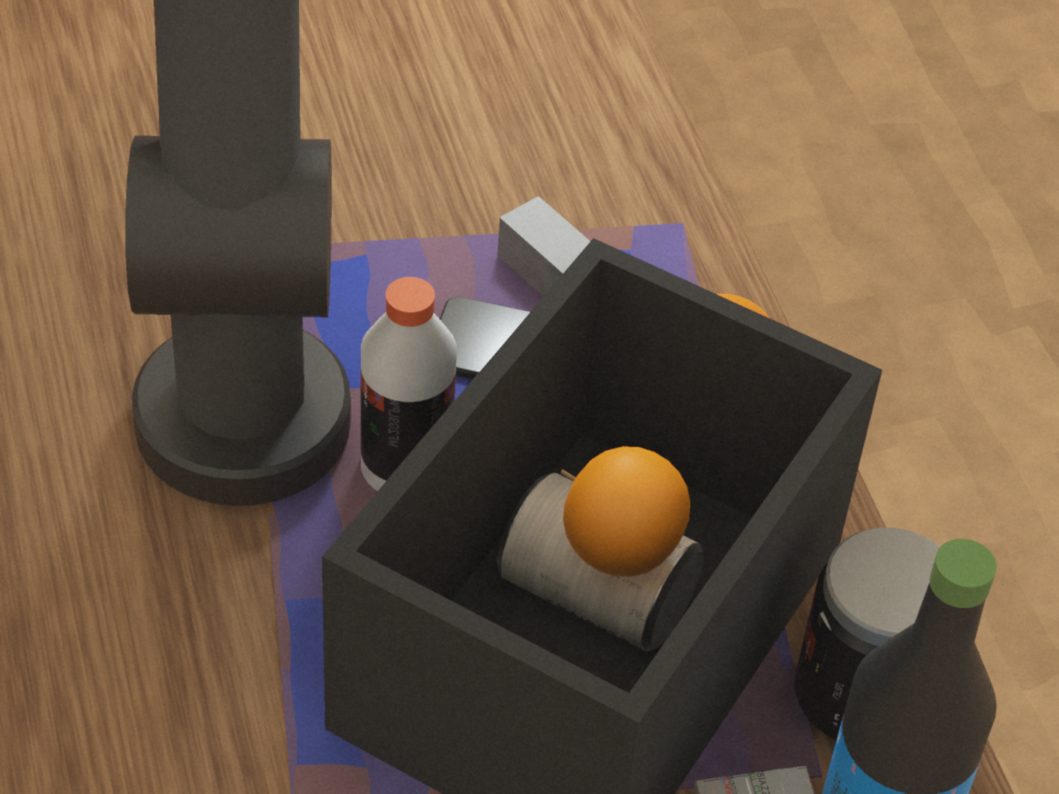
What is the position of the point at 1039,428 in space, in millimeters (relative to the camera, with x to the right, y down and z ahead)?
(576, 35, 2697)

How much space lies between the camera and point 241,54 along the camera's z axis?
134.9 centimetres

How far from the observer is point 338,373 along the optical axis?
1582 mm

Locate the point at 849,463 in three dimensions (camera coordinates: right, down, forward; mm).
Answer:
(196, 41, 1462)

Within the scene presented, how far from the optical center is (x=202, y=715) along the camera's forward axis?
1.443m

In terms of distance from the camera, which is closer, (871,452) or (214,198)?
(214,198)

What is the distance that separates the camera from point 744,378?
4.847 ft

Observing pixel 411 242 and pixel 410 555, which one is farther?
pixel 411 242

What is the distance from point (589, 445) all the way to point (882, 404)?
1171mm

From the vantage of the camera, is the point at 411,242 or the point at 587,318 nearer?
the point at 587,318

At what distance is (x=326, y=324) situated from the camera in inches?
65.34

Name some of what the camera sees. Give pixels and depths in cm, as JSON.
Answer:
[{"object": "bottle", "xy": [403, 378], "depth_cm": 147.4}, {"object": "block", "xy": [538, 243], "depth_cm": 166.9}]

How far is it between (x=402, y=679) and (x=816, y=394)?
0.311 meters

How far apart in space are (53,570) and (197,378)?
0.497 feet

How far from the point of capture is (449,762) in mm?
1384

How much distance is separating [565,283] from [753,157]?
155.1 cm

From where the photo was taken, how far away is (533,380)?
4.793 feet

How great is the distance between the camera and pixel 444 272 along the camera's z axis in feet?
5.575
